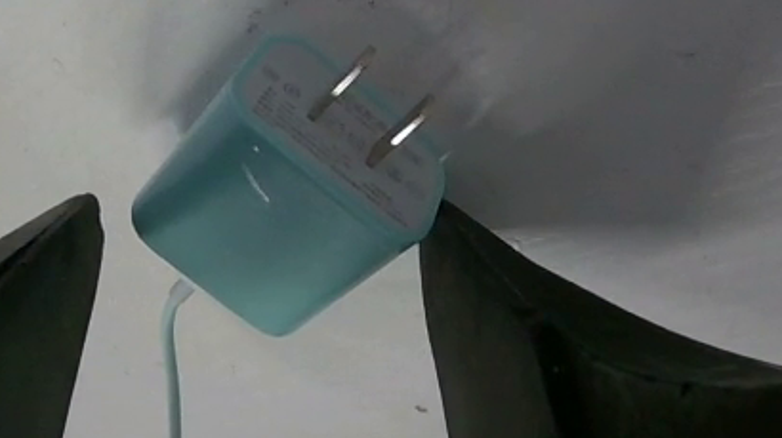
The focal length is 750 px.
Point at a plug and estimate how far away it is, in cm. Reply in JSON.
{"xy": [300, 185], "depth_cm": 12.0}
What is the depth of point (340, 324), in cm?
17.6
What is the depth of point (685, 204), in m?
0.125
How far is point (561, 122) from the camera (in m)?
0.125
